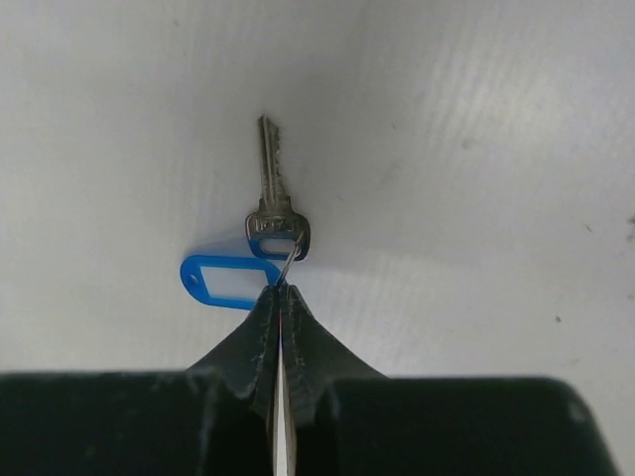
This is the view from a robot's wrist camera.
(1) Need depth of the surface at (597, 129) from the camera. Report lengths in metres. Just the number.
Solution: 0.133
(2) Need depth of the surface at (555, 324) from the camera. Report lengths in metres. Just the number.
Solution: 0.164
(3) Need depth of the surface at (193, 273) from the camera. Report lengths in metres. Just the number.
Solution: 0.170
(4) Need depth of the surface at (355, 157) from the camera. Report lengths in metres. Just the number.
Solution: 0.144
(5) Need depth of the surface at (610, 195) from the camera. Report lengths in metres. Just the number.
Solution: 0.142
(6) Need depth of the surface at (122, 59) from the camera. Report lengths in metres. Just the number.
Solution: 0.138
